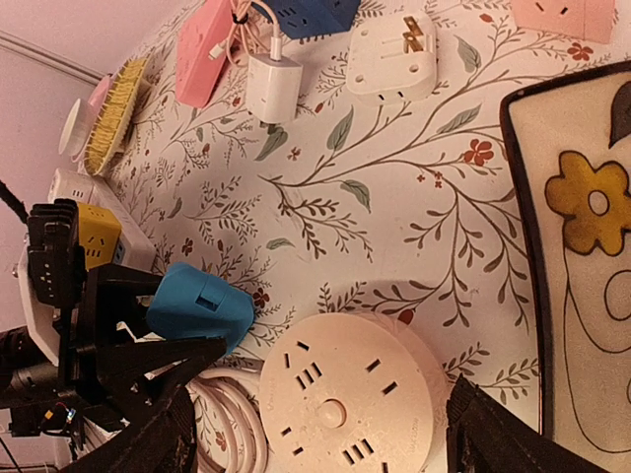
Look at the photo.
Q1. Turning the photo upside down by flipping it top to bottom, on which side would the small pink adapter at x=207, y=29 appear, left or right?
A) right
B) left
A1. B)

Q2. Going sideways from the right border of the picture to the white adapter at x=392, y=61, would the path cross the plug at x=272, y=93's horizontal position?
A) yes
B) no
A2. B)

Q3. Would the small pink adapter at x=207, y=29 need a longer hook than the white adapter at x=392, y=61 to pull it in to the camera?
A) yes
B) no
A3. A)

Q4. After the small pink adapter at x=207, y=29 and the blue square adapter at x=303, y=19 trade places, the blue square adapter at x=303, y=19 ends up on which side of where it started in the image, right or left?
A) right
B) left
A4. B)

Q5. Would shifting the plug to the left, in the camera's view, reduce its clearance from the white adapter at x=392, y=61?
A) yes
B) no
A5. B)

